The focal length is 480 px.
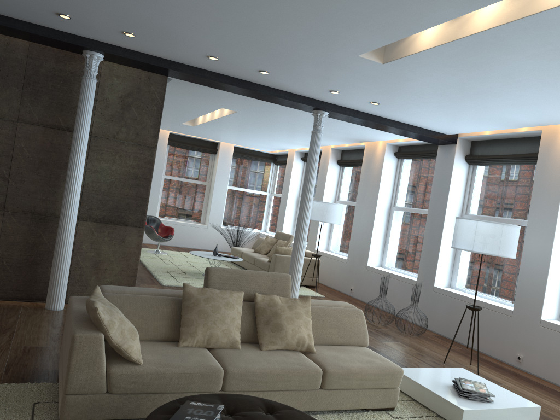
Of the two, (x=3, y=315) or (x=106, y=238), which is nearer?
(x=3, y=315)

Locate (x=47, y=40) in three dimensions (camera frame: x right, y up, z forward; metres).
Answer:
(-2.48, 1.81, 5.19)

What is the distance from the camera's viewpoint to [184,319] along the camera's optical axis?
12.0 feet

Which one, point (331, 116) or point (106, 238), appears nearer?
point (106, 238)

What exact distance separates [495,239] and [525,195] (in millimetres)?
1819

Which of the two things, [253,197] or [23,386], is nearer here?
[23,386]

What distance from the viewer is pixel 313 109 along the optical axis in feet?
21.6

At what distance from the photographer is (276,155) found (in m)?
14.4

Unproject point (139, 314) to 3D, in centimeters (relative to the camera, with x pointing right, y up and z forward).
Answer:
(-105, -78, 362)

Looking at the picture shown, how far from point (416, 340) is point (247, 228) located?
26.6 feet

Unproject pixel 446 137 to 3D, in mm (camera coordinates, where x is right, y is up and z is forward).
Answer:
(2530, 1101, 7367)

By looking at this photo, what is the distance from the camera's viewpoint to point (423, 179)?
28.2 feet

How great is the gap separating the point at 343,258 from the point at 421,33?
630 cm

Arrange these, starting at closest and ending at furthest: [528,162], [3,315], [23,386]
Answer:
[23,386]
[3,315]
[528,162]

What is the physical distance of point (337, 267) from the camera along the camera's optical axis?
10009 mm

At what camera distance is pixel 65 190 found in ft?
17.7

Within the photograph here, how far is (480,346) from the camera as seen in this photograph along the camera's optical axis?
654cm

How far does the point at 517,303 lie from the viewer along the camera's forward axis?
20.1ft

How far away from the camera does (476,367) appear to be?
5.77 meters

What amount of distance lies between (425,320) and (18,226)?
216 inches

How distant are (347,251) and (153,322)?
23.4 ft

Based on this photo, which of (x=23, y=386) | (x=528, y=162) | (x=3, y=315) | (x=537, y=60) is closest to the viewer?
(x=23, y=386)

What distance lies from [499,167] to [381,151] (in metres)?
2.48
